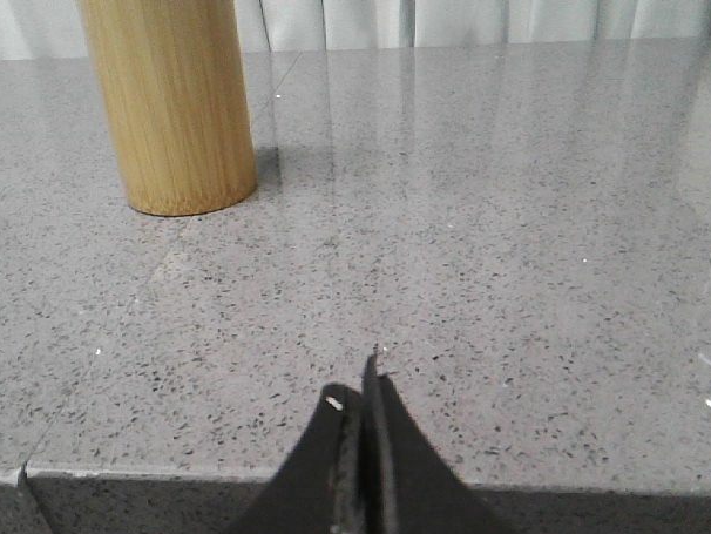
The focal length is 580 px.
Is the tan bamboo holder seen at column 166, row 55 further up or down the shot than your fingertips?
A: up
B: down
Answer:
A
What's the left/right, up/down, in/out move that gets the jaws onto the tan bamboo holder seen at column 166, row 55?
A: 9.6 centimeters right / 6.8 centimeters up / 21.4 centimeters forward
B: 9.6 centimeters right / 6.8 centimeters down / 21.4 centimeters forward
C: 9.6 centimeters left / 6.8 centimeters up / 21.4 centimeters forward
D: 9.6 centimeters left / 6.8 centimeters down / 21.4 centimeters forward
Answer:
C
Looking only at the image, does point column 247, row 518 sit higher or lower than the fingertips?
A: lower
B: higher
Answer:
A
